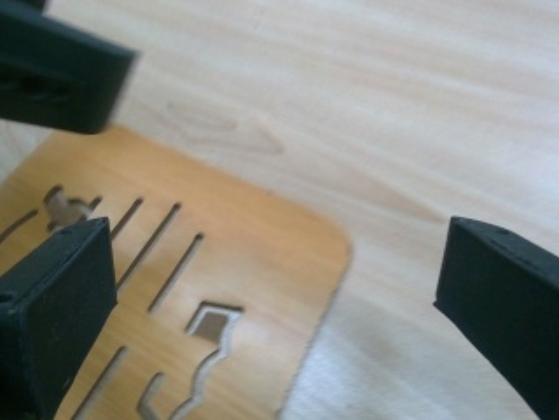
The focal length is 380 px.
### How far does pixel [388, 95] lie from the point of view of this shot?
The depth is 7.5 in.

### checking depth order, pixel [310, 303] or pixel [11, 345] nearer the camera?
Pixel [11, 345] is closer to the camera.

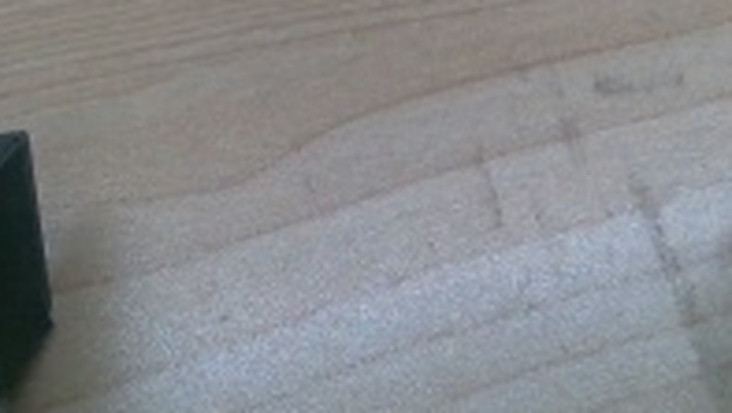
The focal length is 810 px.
### How far does pixel [98, 321] lie from the point of view of this shot?
The depth is 3.9 in.

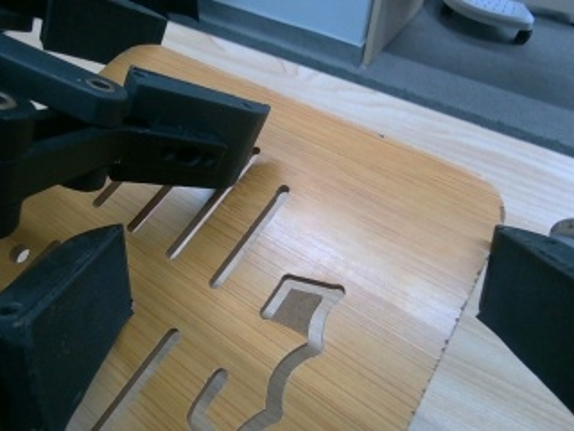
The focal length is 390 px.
### How far does pixel [458, 266] lie from the point of view of this shot?
The depth is 3.3 in.

